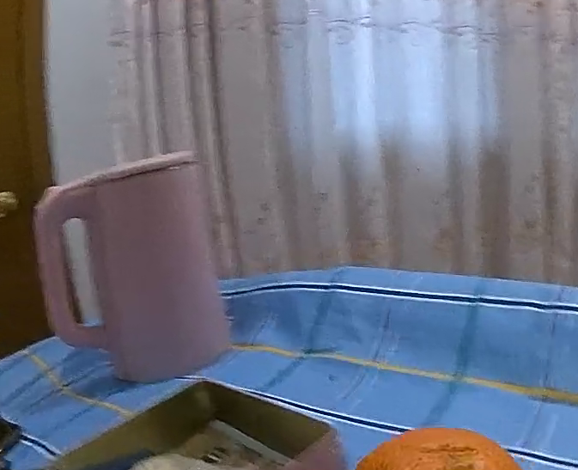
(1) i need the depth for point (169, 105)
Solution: 107.6 centimetres.
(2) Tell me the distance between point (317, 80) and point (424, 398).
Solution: 93.3 centimetres.
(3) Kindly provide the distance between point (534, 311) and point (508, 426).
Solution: 11.7 centimetres.
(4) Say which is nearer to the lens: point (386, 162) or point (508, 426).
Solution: Point (508, 426).
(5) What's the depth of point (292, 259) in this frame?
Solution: 124.3 centimetres.
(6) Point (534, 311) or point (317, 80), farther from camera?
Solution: Point (317, 80).
